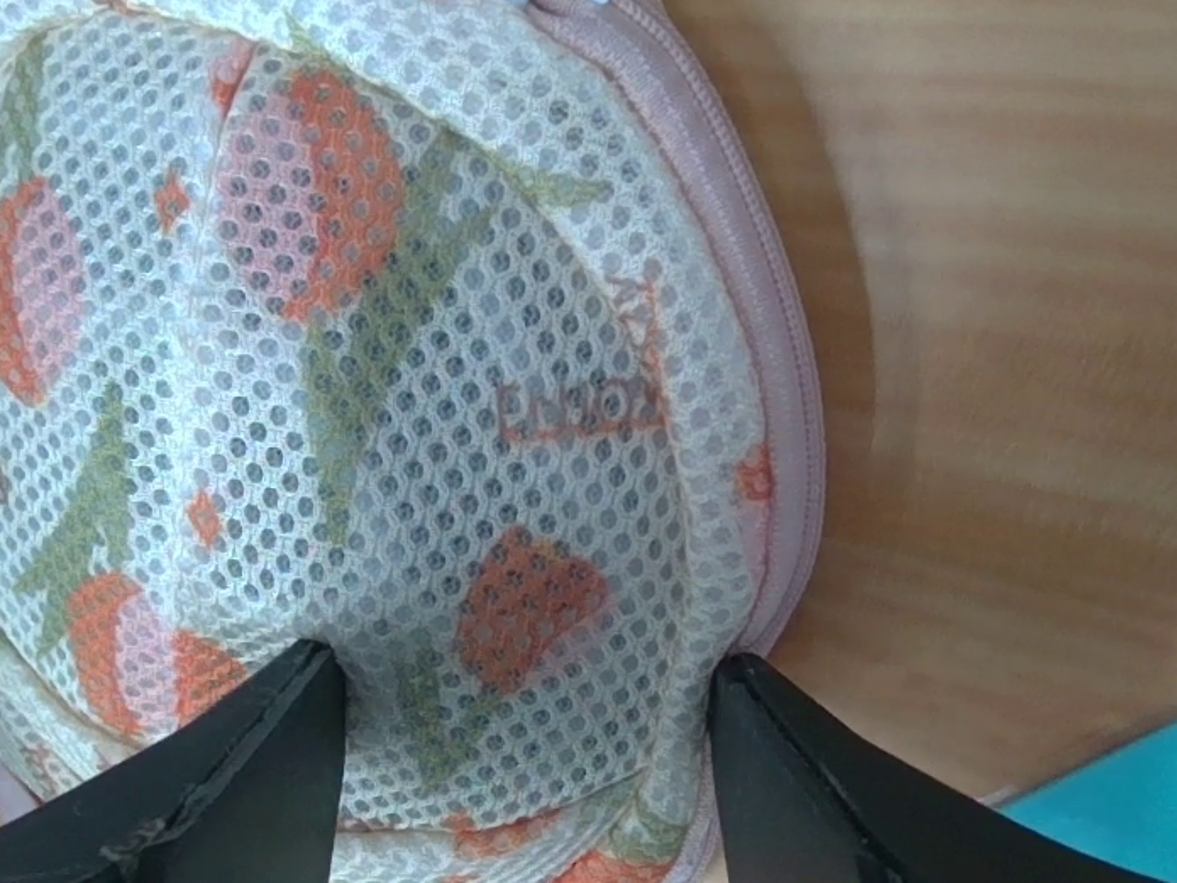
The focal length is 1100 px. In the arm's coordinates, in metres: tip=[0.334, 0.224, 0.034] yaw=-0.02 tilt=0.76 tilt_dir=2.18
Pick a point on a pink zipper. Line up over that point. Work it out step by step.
Pink zipper: pixel (622, 36)
Spot straight below the gripper: (531, 672)
Error right in the image ≈ 0.014 m
Error up in the image ≈ 0.078 m
Image right, in the arm's axes = (cos(yaw), sin(yaw)) = (cos(-0.02), sin(-0.02)) = (1.000, -0.020)
Image up, in the arm's axes = (-sin(yaw), cos(yaw)) = (0.020, 1.000)
Move = error right · image right + error up · image up = 0.014 · (1.000, -0.020) + 0.078 · (0.020, 1.000) = (0.016, 0.078) m
Target = tip + move = (0.334, 0.224) + (0.016, 0.078) = (0.350, 0.302) m
Length of the move = √(0.016² + 0.078²) = 0.080 m
Already lined up (within 0.02 m)? 0.080 ≥ 0.02, so no
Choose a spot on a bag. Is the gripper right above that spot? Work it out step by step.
Bag: pixel (170, 290)
Spot straight below the gripper: (531, 672)
Error right in the image ≈ -0.032 m
Error up in the image ≈ 0.051 m
Image right, in the arm's axes = (cos(yaw), sin(yaw)) = (cos(-0.02), sin(-0.02)) = (1.000, -0.020)
Image up, in the arm's axes = (-sin(yaw), cos(yaw)) = (0.020, 1.000)
Move = error right · image right + error up · image up = -0.032 · (1.000, -0.020) + 0.051 · (0.020, 1.000) = (-0.031, 0.052) m
Target = tip + move = (0.334, 0.224) + (-0.031, 0.052) = (0.303, 0.276) m
Length of the move = √((-0.031)² + 0.052²) = 0.061 m
Lined up (within 0.02 m)? 0.061 ≥ 0.02, so no
